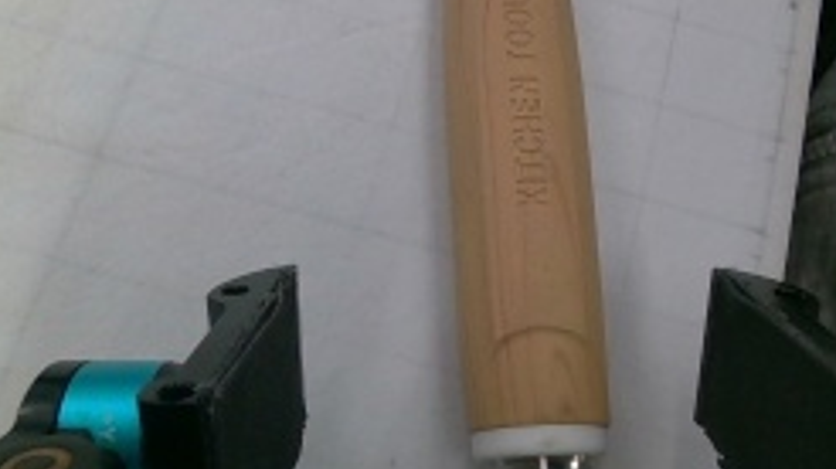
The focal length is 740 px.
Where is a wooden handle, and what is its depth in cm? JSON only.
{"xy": [528, 276], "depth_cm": 11.0}
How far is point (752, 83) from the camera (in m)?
0.144
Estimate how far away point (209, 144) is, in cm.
13.3
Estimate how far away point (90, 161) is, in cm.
13.1
